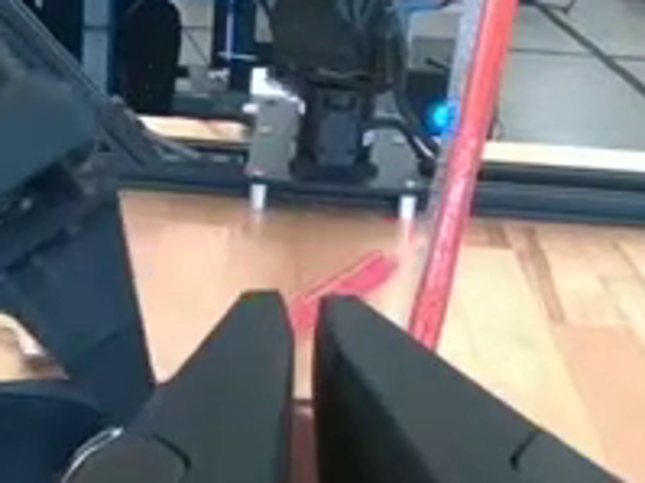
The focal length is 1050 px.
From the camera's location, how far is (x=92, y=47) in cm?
175.4

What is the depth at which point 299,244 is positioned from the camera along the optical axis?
2.261 feet

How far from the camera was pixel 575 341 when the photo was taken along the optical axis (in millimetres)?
605

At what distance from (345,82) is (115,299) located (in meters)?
0.472

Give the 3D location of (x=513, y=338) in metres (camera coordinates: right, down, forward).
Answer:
(0.103, 0.053, 0.601)

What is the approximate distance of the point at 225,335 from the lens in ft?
0.302

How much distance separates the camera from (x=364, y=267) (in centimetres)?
66.6

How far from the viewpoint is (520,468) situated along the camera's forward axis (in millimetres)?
71

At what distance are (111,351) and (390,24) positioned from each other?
49.2cm

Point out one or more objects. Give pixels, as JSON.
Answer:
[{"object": "red straw", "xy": [461, 137]}]

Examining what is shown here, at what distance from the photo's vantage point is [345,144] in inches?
30.42

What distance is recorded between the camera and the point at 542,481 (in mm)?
70

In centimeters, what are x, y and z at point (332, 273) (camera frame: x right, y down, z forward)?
(0.4, 1.9, 65.7)
